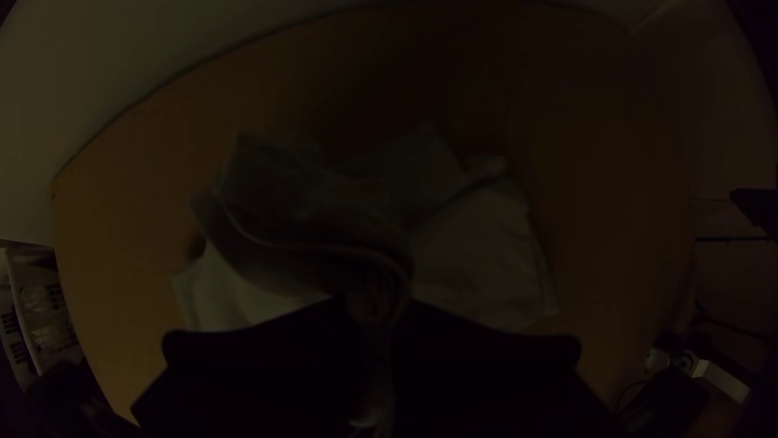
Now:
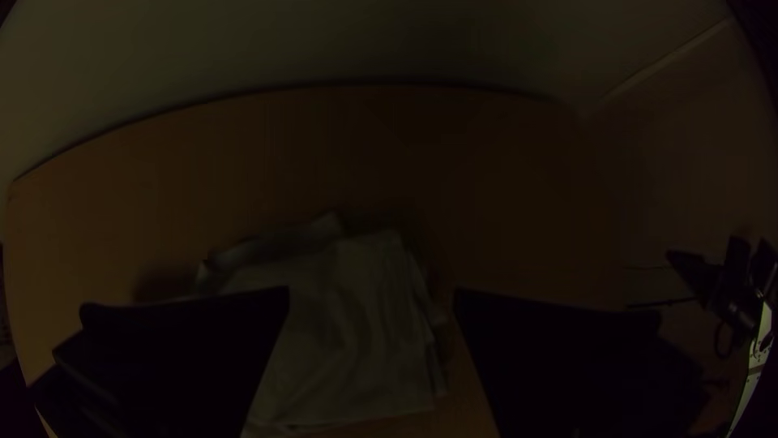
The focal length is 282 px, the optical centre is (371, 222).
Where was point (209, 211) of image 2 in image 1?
[286, 142]
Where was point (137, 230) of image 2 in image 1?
[205, 180]
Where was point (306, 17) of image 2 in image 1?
out of view
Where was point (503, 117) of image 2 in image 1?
[564, 29]
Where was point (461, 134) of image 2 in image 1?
[530, 45]
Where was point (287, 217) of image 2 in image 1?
[375, 135]
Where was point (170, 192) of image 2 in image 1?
[238, 132]
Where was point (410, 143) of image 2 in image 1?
[484, 53]
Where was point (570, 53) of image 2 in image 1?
out of view
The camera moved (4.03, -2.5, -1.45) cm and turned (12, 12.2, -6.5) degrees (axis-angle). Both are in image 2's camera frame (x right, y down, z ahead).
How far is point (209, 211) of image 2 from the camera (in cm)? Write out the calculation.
In image 1: (286, 142)
Lens distortion: too large to triangulate
Estimated depth ≈ 25.5 cm
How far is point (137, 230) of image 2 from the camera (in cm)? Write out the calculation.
In image 1: (205, 180)
Lens distortion: too large to triangulate
Estimated depth ≈ 22.4 cm
